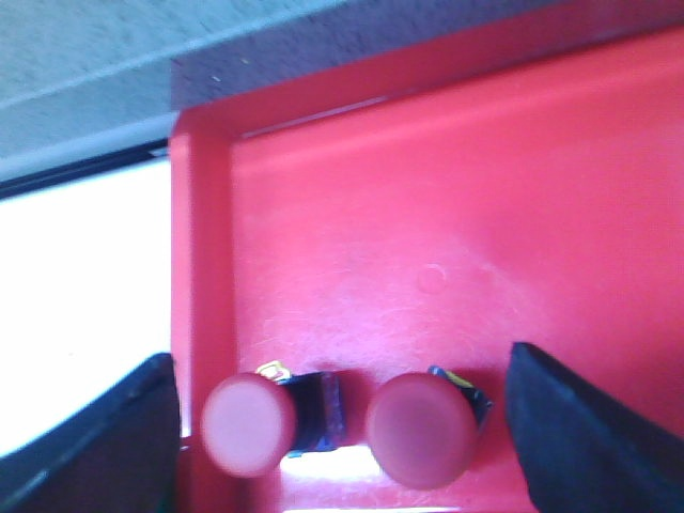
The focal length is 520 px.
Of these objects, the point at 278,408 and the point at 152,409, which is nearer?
the point at 152,409

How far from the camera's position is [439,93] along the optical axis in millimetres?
289

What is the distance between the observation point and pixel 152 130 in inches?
12.61

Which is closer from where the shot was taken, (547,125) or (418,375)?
(418,375)

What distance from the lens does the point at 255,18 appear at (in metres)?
0.223

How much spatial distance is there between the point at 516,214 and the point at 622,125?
6.4 cm

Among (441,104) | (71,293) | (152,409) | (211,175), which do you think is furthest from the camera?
(71,293)

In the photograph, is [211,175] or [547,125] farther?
[211,175]

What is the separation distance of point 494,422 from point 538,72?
17.6cm

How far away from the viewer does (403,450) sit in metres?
0.177

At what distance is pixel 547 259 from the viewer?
250mm

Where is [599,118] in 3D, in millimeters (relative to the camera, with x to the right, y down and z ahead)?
(127, -61, 258)

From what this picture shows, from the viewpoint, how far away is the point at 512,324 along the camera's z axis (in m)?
0.248

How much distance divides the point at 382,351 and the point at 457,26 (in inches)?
6.17

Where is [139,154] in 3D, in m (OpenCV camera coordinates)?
(-0.132, -0.060, 0.351)

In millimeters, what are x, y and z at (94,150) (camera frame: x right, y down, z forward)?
(-158, -61, 345)

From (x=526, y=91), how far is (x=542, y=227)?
0.073m

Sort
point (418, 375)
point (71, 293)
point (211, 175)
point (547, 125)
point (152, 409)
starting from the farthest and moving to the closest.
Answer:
1. point (71, 293)
2. point (211, 175)
3. point (547, 125)
4. point (418, 375)
5. point (152, 409)

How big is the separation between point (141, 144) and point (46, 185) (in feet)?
0.284

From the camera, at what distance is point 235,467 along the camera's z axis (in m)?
0.195

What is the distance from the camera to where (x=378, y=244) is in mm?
280

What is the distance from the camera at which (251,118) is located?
30.2 centimetres

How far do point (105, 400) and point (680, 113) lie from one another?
0.267 meters
